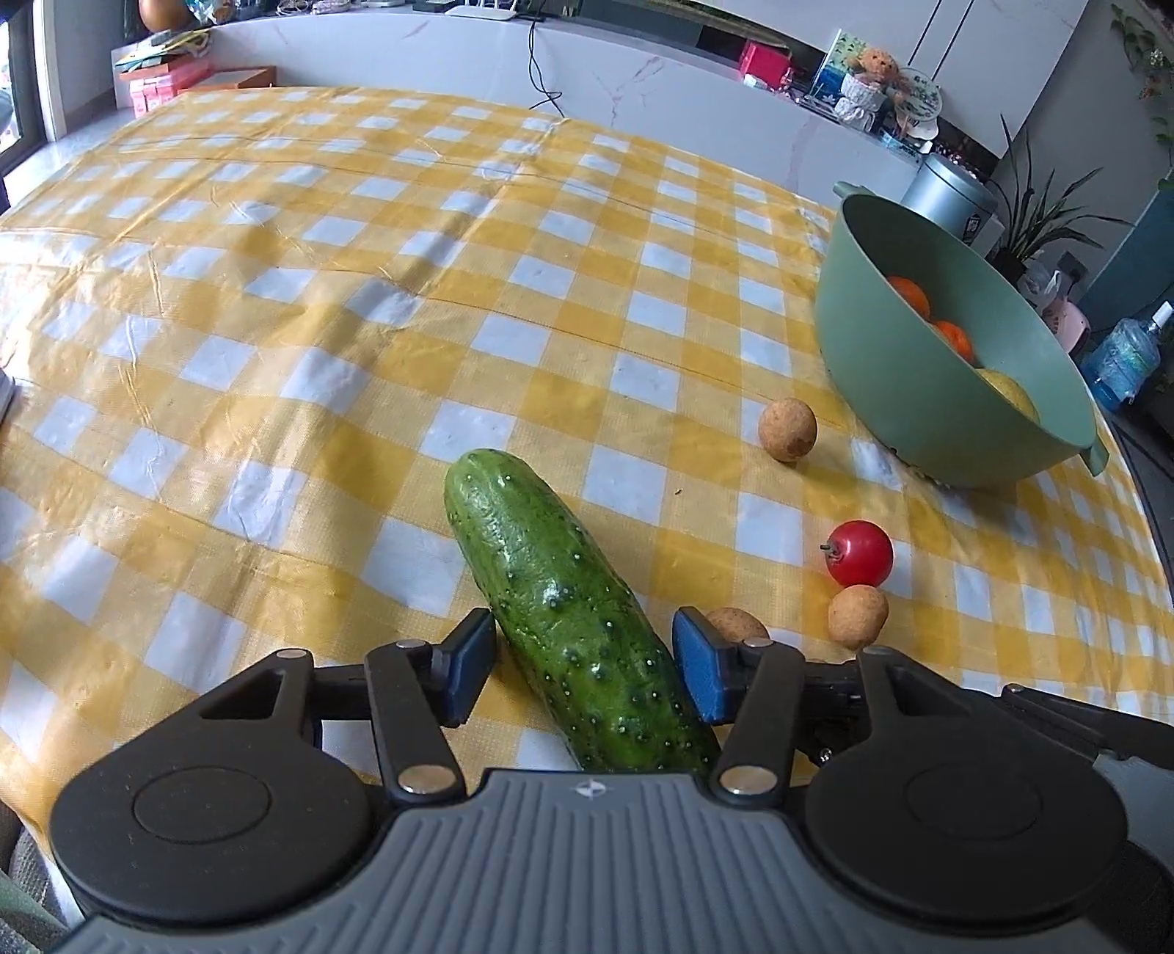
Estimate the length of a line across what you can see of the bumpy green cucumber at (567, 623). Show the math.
True size ≈ 3.6 cm
Opposite edges: (514, 656), (628, 586)
Apparent size = sqrt((628 - 514)^2 + (656 - 586)^2) = 134 px
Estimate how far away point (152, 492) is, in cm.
15.9
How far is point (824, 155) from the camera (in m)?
1.32
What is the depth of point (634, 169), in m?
0.38
